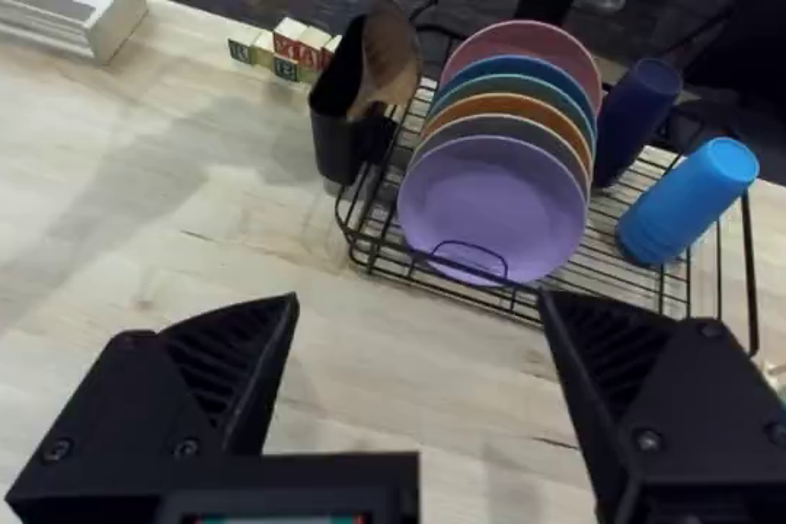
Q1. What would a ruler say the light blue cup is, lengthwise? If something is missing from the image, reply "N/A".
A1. Roughly 16.0 cm.

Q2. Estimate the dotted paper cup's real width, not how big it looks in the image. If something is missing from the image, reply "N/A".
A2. N/A

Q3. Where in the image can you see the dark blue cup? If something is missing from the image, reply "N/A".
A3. (646, 101)

